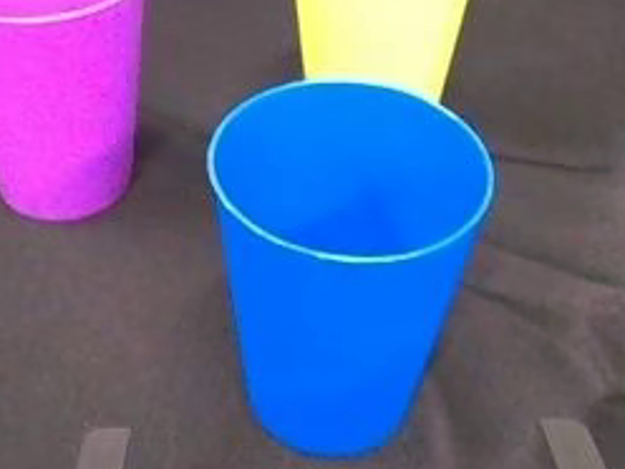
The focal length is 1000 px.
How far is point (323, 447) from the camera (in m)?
0.25
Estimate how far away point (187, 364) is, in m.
0.28
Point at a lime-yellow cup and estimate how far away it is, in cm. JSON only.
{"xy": [394, 28], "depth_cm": 30.7}
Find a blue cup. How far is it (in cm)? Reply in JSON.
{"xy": [349, 185], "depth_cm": 26.5}
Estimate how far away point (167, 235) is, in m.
0.32
